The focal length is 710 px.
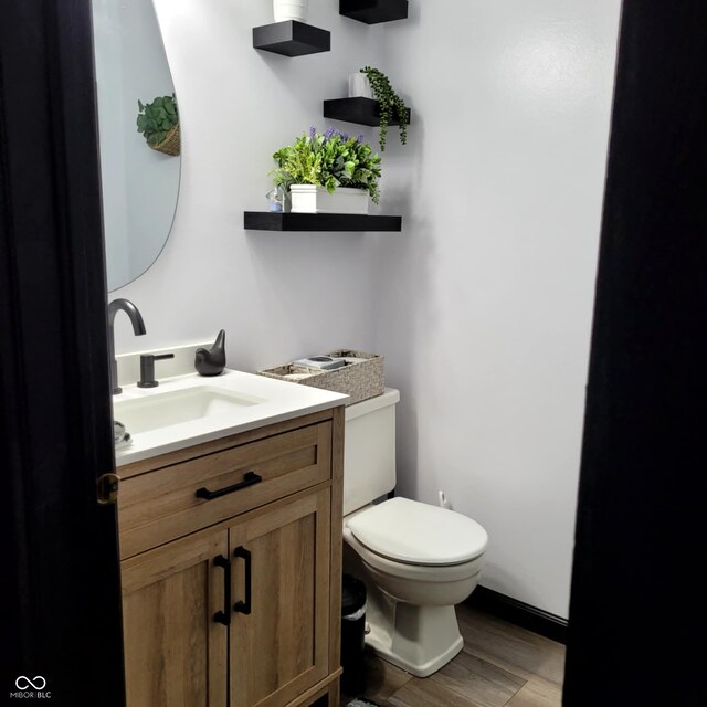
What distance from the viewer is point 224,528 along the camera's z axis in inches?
63.7

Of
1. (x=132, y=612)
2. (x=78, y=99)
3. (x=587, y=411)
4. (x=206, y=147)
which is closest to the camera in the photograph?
(x=587, y=411)

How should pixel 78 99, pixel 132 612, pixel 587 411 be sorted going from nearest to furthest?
pixel 587 411, pixel 78 99, pixel 132 612

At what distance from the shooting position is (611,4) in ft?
6.61

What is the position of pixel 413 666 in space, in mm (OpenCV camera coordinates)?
(188, 976, 2211)

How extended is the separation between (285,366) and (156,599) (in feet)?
3.26

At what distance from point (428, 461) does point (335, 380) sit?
617mm

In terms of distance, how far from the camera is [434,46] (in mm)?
2430

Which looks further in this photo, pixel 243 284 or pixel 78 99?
pixel 243 284

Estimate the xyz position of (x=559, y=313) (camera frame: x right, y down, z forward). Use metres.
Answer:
(0.66, -0.13, 2.26)

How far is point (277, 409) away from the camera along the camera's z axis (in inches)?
68.0

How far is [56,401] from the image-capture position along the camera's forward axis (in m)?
0.80

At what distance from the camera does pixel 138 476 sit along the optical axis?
1418 millimetres

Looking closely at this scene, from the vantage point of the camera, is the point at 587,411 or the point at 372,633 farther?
the point at 372,633

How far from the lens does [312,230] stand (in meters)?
2.17

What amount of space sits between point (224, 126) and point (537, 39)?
995 mm

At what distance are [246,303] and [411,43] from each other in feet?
3.62

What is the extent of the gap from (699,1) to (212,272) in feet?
6.52

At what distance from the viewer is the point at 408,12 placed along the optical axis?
2.48m

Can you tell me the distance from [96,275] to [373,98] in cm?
184

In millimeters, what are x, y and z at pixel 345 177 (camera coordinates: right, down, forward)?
(-26, -557, 2242)

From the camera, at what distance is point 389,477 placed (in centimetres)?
255

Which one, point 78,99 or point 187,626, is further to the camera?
point 187,626
